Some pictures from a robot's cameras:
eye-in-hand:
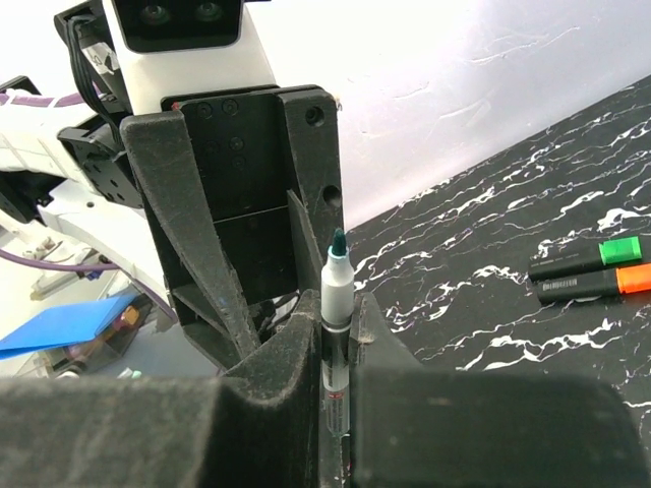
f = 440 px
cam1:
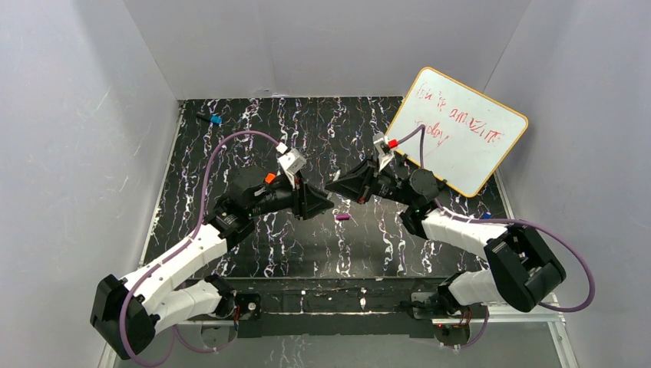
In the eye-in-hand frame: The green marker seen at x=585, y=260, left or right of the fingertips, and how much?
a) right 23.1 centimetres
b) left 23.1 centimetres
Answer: a
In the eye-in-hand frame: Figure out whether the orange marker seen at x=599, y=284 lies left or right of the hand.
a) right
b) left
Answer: a
